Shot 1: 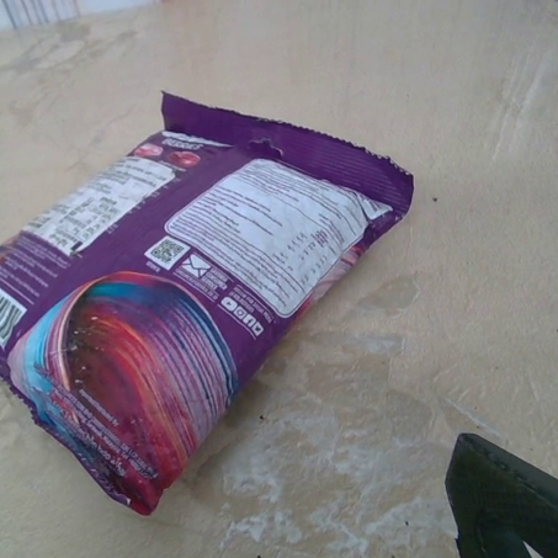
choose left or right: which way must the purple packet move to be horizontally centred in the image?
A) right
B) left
A) right
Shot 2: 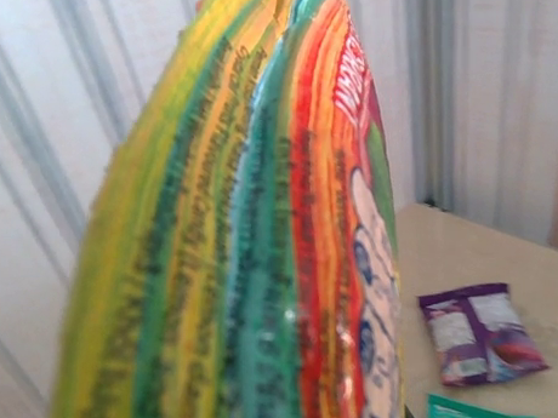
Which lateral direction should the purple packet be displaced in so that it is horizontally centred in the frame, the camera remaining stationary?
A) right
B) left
B) left
